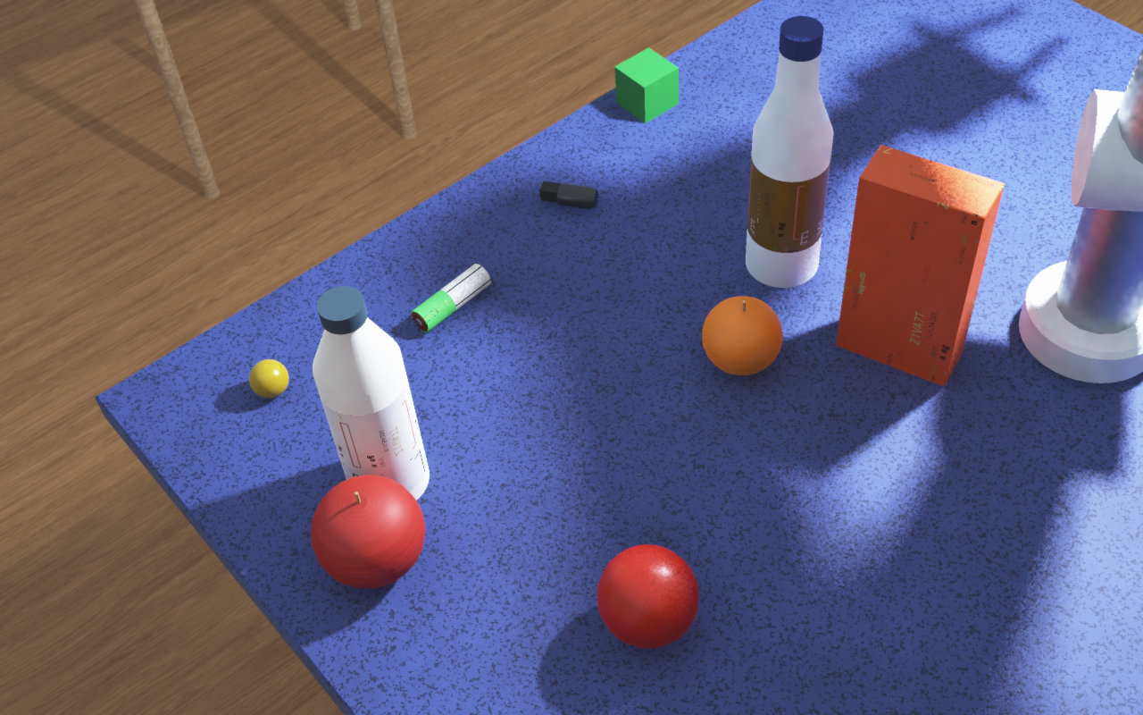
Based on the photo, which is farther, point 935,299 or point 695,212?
point 695,212

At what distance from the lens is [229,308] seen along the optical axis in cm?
226.2

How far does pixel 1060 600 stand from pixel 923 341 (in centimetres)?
21.0

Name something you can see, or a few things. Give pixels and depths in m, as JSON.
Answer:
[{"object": "bottle", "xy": [790, 164], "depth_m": 0.991}, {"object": "ball", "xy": [269, 378], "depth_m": 1.025}]

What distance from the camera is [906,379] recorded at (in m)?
1.02

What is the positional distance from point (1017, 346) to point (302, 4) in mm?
2143

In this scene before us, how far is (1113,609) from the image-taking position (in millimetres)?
886

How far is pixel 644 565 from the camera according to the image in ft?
2.79

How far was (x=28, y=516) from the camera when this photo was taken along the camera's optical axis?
6.585 ft

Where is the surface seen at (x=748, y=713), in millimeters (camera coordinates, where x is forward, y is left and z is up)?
(853, -113, -227)

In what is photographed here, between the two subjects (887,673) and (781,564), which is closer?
(887,673)

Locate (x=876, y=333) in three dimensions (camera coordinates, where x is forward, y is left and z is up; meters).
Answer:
(1.013, -0.231, 0.018)

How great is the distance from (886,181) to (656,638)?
13.48 inches

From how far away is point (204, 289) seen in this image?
7.532ft

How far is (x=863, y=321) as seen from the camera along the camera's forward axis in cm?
101.1

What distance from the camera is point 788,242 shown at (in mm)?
1052

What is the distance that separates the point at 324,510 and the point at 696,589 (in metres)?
0.25

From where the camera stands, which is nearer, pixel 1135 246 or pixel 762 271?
pixel 1135 246
